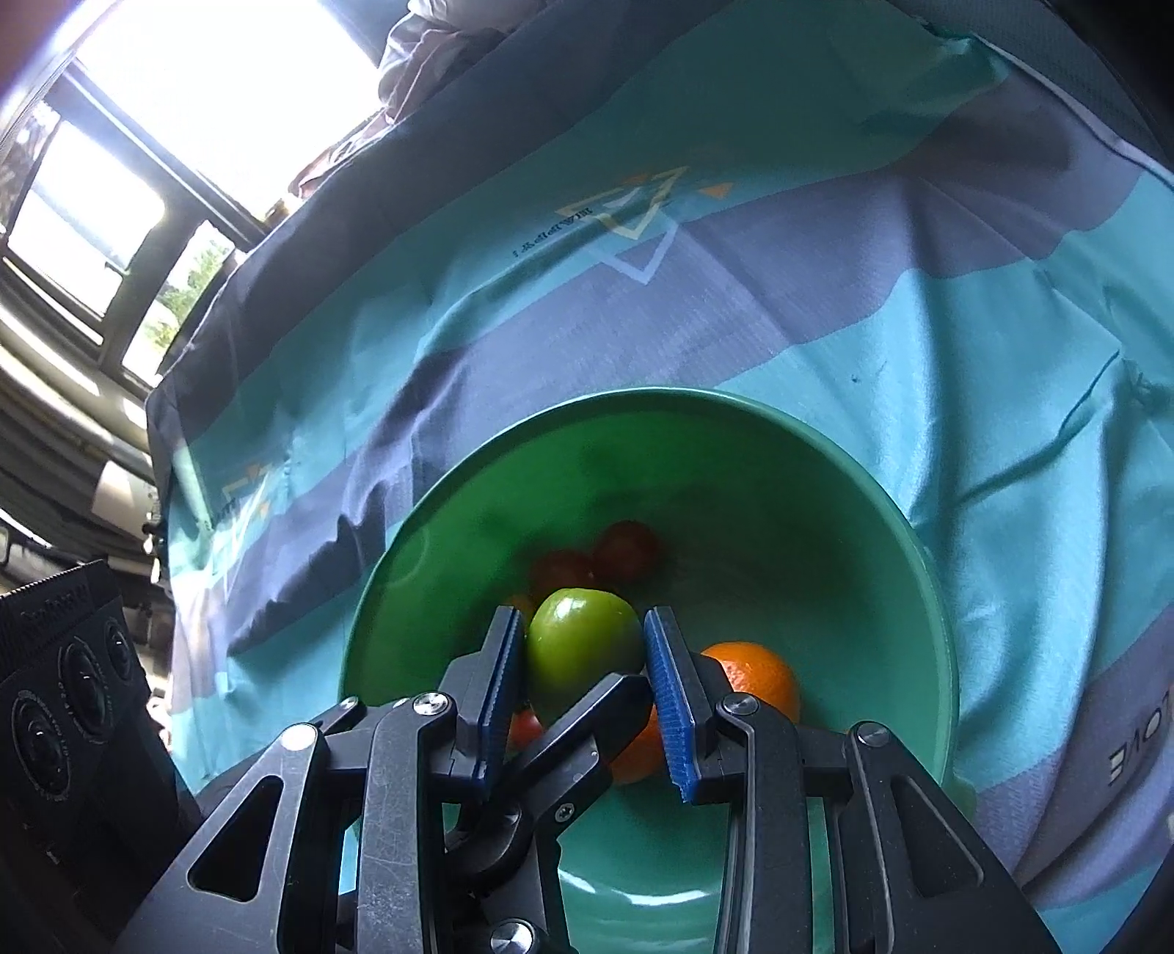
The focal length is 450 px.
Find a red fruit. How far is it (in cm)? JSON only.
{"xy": [625, 555], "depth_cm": 18.8}
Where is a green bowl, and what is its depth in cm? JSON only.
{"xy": [792, 555], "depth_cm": 15.6}
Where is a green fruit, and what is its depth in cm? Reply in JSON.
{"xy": [585, 634], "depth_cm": 10.8}
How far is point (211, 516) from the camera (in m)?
0.520
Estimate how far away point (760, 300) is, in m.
0.238
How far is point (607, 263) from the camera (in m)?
0.318
